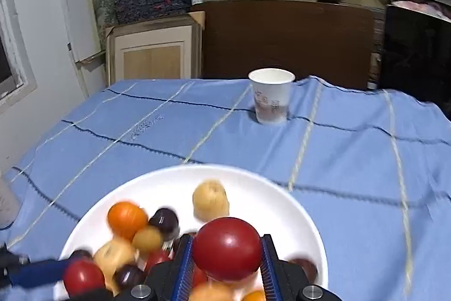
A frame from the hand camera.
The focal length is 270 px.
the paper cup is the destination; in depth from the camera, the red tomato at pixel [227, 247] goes farther
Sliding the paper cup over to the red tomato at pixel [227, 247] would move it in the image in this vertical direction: down.
